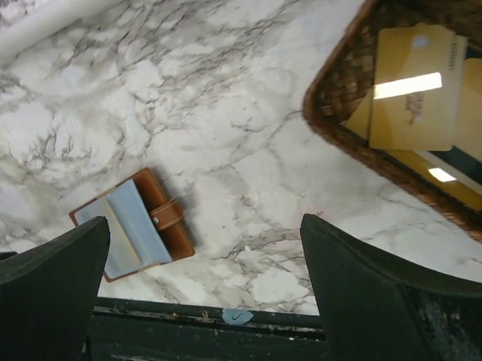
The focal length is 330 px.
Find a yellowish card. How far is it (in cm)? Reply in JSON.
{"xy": [418, 72], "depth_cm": 22.8}
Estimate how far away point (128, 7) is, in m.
0.310
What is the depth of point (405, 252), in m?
0.271
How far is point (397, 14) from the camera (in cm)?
22.5
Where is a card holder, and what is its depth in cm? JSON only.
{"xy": [166, 212], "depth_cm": 32.4}
